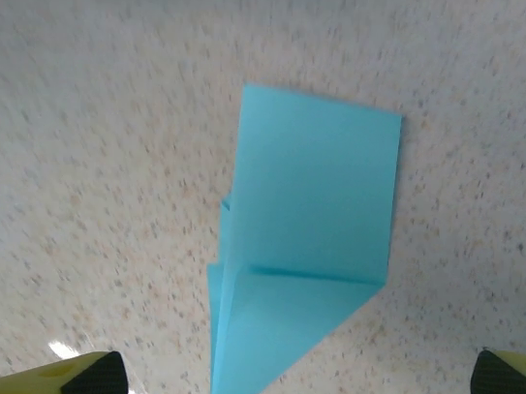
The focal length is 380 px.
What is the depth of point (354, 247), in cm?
23.0
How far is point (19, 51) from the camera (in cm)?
27.7
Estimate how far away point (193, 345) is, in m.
0.229
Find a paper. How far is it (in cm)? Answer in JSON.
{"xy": [307, 211], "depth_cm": 22.7}
